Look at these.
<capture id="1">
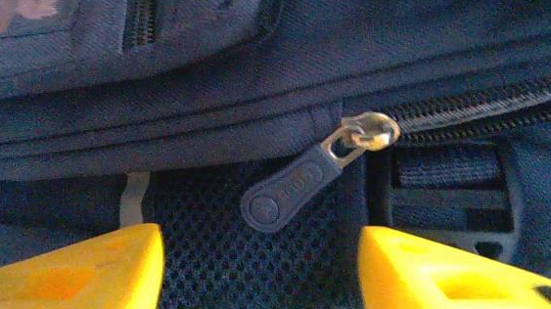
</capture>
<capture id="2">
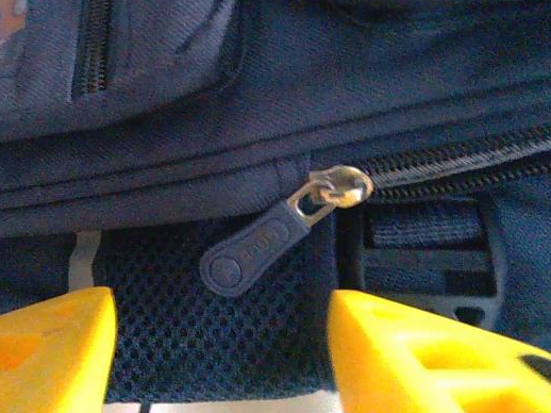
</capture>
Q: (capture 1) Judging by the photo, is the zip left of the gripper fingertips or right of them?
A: Right.
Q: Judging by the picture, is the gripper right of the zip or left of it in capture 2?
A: Left.
